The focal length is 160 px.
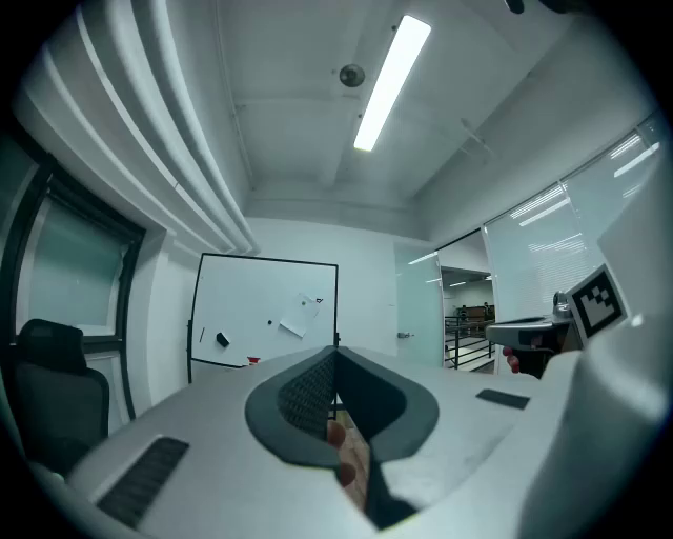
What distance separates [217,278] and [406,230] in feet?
9.213

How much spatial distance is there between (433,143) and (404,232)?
1476mm

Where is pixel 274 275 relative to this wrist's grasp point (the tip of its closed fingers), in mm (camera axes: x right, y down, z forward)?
(-506, -10, 1124)

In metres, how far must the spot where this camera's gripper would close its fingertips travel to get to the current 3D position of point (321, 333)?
1.211

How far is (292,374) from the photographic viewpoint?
7.0 cm

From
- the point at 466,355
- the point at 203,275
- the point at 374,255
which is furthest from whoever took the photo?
the point at 466,355

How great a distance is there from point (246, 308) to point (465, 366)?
4.141 m

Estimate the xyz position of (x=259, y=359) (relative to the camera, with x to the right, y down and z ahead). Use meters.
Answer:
(-0.595, 0.691, 1.057)

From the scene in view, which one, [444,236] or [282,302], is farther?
[444,236]

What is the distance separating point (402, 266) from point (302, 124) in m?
2.364

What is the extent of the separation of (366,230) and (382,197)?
2.894 ft

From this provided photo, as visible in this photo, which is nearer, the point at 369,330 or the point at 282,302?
the point at 282,302

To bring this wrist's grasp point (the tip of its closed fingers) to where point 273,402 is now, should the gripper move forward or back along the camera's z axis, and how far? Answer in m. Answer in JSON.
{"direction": "back", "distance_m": 0.062}

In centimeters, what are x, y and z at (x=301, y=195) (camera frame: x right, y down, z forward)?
(-55.8, -118.4, 234.5)

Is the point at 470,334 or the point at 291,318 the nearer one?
the point at 291,318

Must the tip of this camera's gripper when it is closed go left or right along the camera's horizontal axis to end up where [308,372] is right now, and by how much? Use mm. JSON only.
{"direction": "left", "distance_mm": 23}

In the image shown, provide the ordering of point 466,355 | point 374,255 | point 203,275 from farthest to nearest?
point 466,355
point 374,255
point 203,275

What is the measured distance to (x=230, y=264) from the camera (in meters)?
1.157

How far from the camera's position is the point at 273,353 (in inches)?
43.22

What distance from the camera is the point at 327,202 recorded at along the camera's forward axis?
2415mm

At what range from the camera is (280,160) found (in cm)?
196.6

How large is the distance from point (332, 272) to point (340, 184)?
192.1 cm

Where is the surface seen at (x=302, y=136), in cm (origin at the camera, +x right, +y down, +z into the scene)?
(-42.9, -168.2, 162.5)

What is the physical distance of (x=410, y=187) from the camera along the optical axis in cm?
267.5

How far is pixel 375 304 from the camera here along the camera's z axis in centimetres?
209.8

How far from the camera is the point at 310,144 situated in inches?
69.48

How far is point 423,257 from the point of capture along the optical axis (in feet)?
8.210
